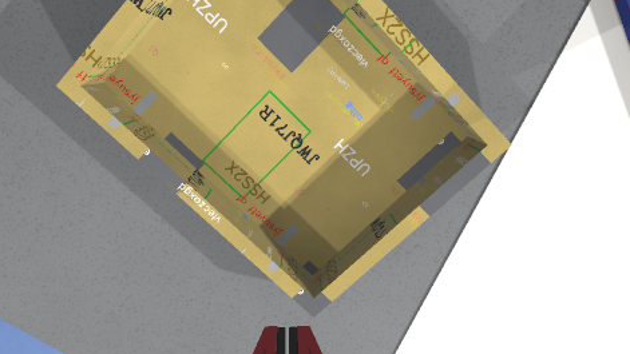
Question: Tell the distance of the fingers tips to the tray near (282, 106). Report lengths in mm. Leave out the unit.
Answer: 127

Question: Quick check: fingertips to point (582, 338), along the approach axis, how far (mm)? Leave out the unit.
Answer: 114

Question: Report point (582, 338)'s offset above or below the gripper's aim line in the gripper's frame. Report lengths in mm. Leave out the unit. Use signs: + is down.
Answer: 73

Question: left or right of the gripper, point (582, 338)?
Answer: right

